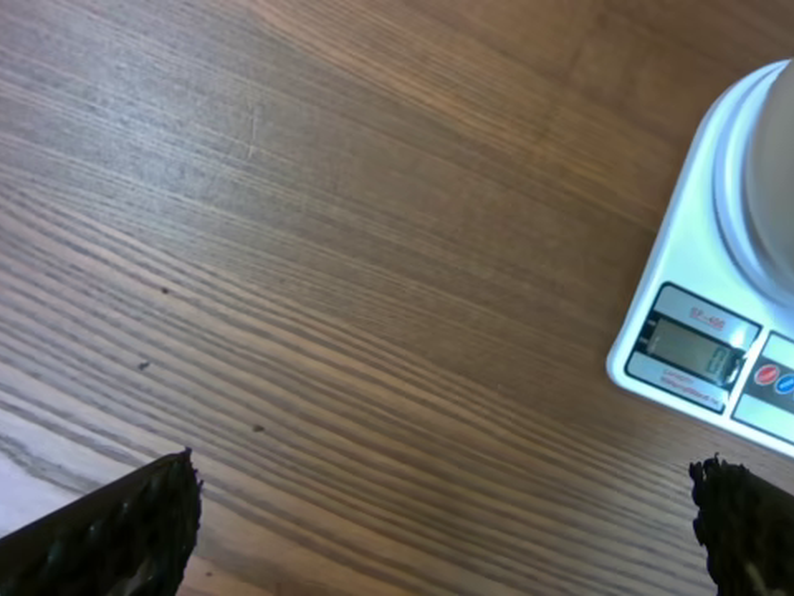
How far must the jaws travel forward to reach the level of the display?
About 18.1 cm
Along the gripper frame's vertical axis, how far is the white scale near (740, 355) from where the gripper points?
8.8 cm down
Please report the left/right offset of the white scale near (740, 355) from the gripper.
15.7 cm to the right
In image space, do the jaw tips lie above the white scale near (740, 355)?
No
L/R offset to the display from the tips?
12.1 cm to the right
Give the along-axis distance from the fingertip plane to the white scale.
About 18.5 cm
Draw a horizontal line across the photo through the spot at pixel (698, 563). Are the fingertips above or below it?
Above
